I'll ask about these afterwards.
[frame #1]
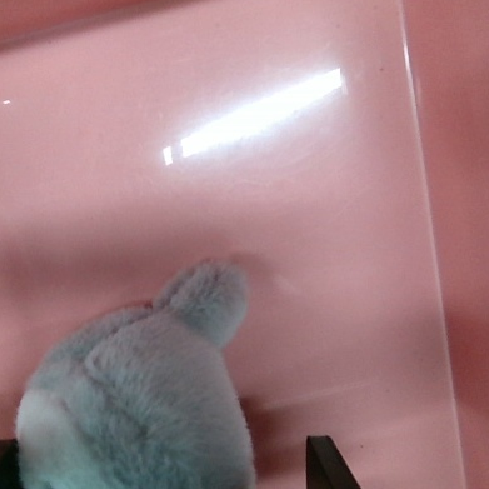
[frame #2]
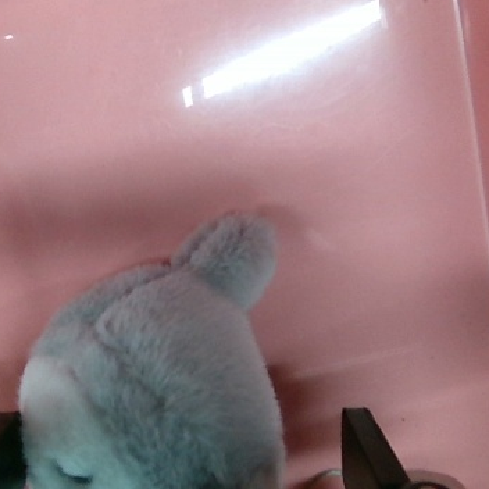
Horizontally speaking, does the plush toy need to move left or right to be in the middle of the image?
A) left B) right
B) right
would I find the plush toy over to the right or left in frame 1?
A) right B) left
B) left
